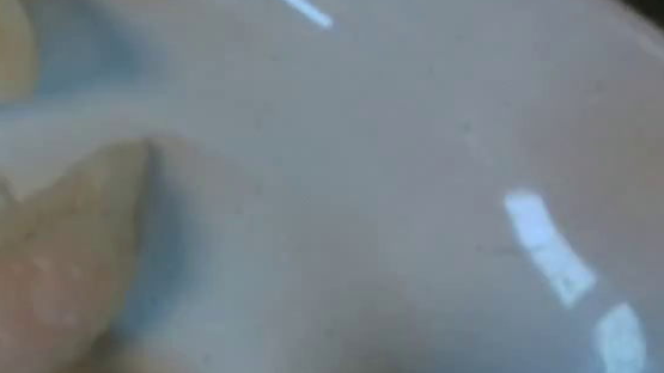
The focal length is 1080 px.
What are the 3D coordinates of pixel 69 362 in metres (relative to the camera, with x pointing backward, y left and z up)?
(-0.163, 0.040, -0.027)

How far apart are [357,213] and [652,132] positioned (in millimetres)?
41

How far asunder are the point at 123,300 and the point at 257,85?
39 millimetres

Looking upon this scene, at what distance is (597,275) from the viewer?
0.166 metres

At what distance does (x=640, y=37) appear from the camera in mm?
149

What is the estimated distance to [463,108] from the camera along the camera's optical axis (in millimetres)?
157

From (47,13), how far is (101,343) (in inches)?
2.01

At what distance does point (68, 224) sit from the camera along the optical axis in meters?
0.154

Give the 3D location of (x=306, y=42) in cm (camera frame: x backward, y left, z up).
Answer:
(-15.3, 0.4, 2.0)

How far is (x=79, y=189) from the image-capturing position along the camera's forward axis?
0.514 ft

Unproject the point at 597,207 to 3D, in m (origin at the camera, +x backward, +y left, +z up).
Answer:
(-0.161, -0.037, -0.003)

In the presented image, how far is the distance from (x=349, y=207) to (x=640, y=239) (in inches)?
1.60

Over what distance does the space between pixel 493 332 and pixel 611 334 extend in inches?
0.66

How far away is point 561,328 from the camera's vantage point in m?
0.169

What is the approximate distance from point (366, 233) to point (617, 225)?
0.035 meters

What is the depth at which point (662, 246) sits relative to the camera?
0.161 m

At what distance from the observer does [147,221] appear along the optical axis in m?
0.161

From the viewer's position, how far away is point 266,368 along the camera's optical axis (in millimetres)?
169
